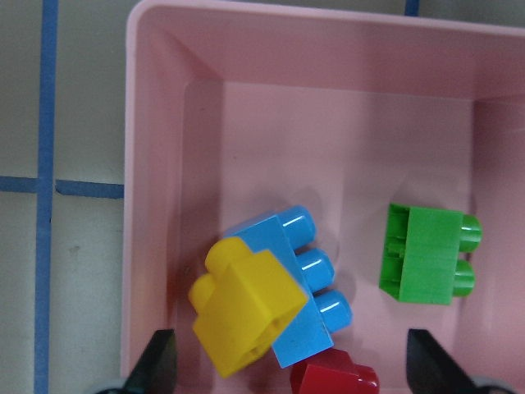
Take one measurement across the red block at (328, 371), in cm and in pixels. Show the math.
True size ≈ 6.0 cm
Edges: (290, 371), (374, 371)
Size in the image = 374 − 290 = 84 px
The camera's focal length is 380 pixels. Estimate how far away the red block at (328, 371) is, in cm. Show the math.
Distance = focal length × true size / size in the image = 380 × 6.0 / 84 = 27.1 cm
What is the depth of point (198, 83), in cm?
26.1
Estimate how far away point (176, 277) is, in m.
0.268
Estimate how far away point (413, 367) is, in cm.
14.0
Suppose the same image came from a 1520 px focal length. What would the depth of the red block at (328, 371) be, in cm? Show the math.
Distance = focal length × true size / size in the image = 1520 × 6.0 / 84 = 108.6 cm
